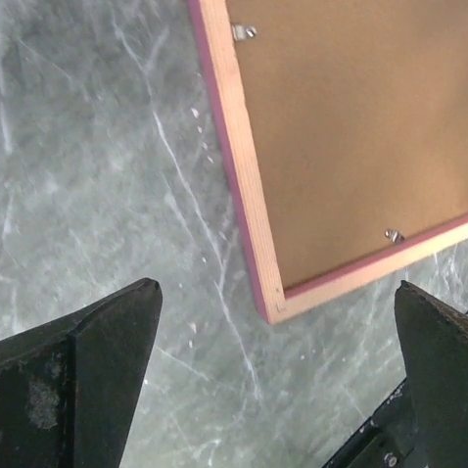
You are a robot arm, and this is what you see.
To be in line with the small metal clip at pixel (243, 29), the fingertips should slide 1.0 in to the left.
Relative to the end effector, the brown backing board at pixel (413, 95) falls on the right.
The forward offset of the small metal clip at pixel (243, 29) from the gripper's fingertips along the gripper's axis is 6.8 in.
